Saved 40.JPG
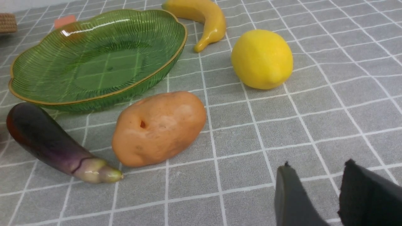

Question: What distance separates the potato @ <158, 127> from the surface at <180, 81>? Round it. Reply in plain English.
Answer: Going straight from the potato @ <158, 127> to the surface at <180, 81> covers 15 cm.

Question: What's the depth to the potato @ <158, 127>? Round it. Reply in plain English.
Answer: Along the camera's viewing axis, the potato @ <158, 127> is 25 cm out.

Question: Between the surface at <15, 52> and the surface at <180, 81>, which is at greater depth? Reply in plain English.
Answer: Comparing the surface at <15, 52> with the surface at <180, 81>, the object at greater depth is the surface at <15, 52>.

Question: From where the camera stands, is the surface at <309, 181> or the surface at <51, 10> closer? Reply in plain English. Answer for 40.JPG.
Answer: The nearer to the camera, of the surface at <309, 181> and the surface at <51, 10>, is the surface at <309, 181>.

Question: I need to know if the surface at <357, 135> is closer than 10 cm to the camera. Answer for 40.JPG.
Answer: No.

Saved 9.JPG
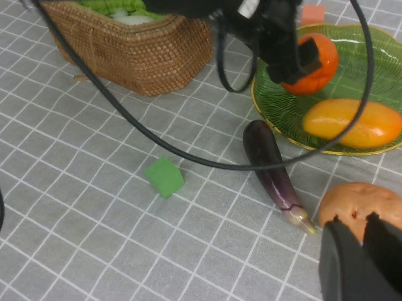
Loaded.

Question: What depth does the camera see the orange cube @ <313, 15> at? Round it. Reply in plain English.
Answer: The picture puts the orange cube @ <313, 15> at a depth of 60 cm.

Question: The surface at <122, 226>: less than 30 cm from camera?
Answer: No.

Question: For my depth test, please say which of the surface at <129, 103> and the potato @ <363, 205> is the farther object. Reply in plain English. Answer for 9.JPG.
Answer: Between the surface at <129, 103> and the potato @ <363, 205>, the object deeper in the scene is the surface at <129, 103>.

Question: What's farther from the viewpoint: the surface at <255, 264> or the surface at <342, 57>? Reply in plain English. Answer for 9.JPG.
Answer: Comparing how far the surface at <255, 264> and the surface at <342, 57> are from the camera, the farther is the surface at <342, 57>.

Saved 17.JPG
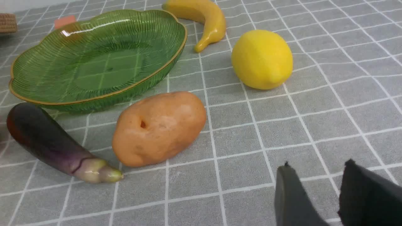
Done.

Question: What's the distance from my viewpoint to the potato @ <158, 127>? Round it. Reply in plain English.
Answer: The potato @ <158, 127> sits 25 cm from the camera.

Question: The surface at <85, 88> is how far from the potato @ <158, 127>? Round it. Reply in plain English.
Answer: A straight line from the potato @ <158, 127> to the surface at <85, 88> would be 21 cm long.

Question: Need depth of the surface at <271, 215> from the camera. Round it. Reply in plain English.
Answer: The depth of the surface at <271, 215> is 23 cm.

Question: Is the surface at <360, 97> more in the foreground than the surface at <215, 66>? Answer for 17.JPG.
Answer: Yes.

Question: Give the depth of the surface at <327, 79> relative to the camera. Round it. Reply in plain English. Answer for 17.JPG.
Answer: The range from the camera to the surface at <327, 79> is 34 cm.

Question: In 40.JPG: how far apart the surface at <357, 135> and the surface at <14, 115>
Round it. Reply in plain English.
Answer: The distance from the surface at <357, 135> to the surface at <14, 115> is 35 cm.

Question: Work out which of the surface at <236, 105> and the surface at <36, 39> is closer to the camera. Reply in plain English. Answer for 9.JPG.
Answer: Depth-wise, of the surface at <236, 105> and the surface at <36, 39>, the nearer is the surface at <236, 105>.

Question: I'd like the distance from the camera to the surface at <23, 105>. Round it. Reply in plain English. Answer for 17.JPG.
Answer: From where the picture was taken, the surface at <23, 105> is about 32 cm away.

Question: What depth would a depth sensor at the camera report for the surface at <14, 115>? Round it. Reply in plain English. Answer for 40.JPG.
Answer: The camera sees the surface at <14, 115> at a depth of 31 cm.

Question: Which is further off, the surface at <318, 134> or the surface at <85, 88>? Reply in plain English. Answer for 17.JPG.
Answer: Of the two, the surface at <318, 134> and the surface at <85, 88>, the farther is the surface at <85, 88>.

